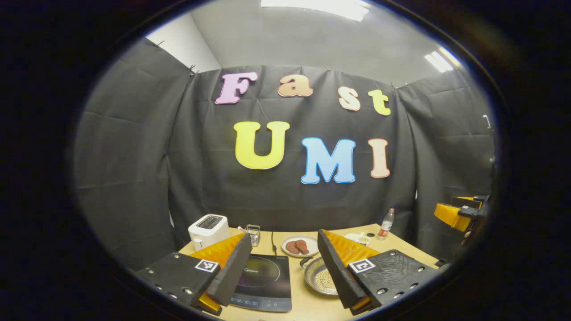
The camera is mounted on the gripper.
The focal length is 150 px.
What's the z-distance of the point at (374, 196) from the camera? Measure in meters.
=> 0.924 m.
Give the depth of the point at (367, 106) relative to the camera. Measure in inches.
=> 36.6 in.
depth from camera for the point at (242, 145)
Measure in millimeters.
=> 868 mm.
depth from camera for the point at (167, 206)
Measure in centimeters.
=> 72.3 cm.
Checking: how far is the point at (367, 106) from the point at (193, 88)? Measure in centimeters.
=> 144.0 cm.
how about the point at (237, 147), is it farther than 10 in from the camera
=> Yes.
